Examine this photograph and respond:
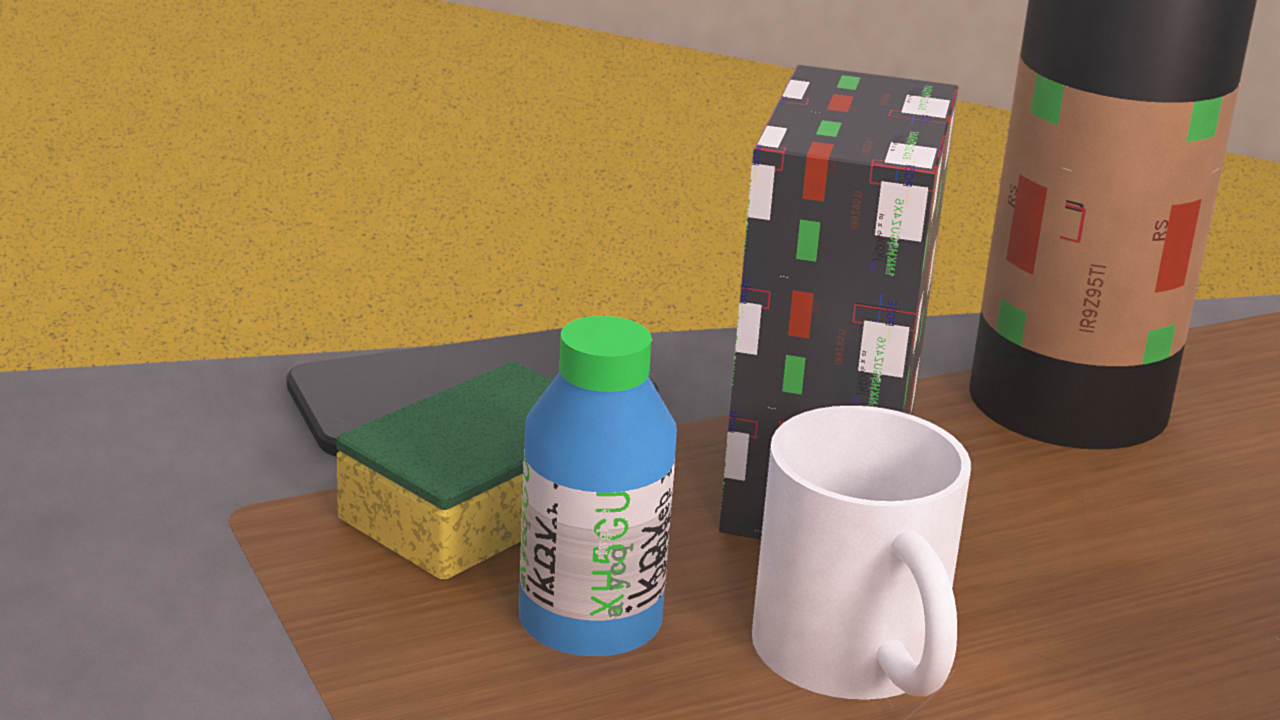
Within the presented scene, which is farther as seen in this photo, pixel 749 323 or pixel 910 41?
pixel 910 41

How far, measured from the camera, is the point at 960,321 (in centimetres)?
92.5

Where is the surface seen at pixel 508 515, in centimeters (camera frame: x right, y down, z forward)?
(-4.9, 5.8, 71.5)

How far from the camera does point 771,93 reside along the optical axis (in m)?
4.068

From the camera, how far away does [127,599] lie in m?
0.682

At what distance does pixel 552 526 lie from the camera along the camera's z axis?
649mm

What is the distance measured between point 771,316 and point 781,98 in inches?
3.31

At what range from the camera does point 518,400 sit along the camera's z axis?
752mm

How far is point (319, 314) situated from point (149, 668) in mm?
2399

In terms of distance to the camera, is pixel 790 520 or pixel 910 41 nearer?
pixel 790 520

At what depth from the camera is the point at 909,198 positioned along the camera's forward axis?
66.6cm

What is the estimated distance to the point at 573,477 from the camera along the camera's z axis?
63.7 centimetres

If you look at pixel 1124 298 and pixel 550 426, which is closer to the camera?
pixel 550 426

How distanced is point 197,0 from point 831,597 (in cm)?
402.2

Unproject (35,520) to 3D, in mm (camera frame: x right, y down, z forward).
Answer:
(-226, 60, 724)

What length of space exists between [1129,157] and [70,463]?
434 millimetres

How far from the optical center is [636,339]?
2.095 feet
